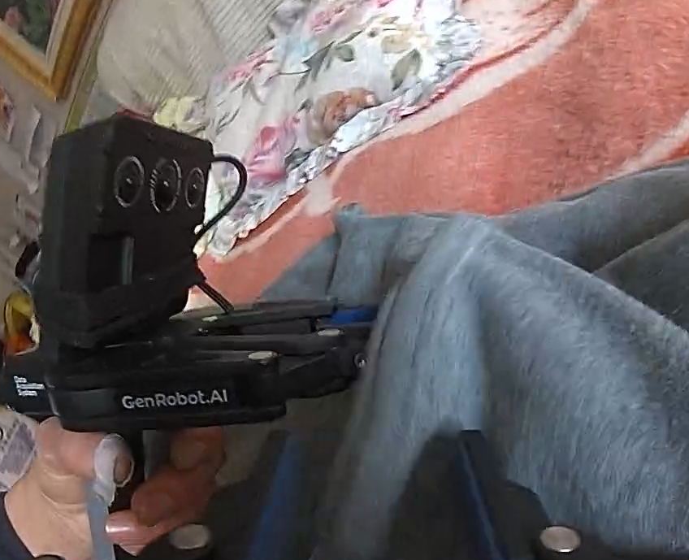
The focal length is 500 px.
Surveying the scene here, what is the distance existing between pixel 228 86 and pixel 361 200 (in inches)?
14.19

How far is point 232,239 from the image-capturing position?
65.0 cm

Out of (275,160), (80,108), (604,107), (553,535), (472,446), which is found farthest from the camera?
(80,108)

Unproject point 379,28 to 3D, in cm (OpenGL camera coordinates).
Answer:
(3.3, 26.3, -47.2)

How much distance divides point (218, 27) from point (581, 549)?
776 millimetres

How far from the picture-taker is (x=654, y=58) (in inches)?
8.54

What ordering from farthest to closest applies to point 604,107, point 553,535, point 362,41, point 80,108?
point 80,108 > point 362,41 > point 604,107 > point 553,535

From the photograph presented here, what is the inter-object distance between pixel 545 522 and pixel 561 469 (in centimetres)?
2.2

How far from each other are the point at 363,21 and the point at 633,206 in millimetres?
433

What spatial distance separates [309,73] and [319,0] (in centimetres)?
12.1

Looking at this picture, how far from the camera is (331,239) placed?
12.10 inches

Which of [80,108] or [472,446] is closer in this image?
[472,446]

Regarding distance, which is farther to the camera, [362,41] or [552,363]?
[362,41]

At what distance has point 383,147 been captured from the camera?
1.436 feet

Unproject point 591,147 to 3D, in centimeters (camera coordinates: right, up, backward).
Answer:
(12.6, 7.1, -23.0)

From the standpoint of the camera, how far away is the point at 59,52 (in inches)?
43.82

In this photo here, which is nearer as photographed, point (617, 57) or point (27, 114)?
point (617, 57)

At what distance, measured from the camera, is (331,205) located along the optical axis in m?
0.463

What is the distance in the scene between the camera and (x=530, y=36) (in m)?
0.367

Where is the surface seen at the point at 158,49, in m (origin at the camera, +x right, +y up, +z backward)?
(-0.315, 0.389, -0.733)

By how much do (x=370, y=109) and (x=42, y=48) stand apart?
1.206 meters

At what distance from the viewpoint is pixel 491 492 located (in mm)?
87

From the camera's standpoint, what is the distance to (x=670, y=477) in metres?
0.080
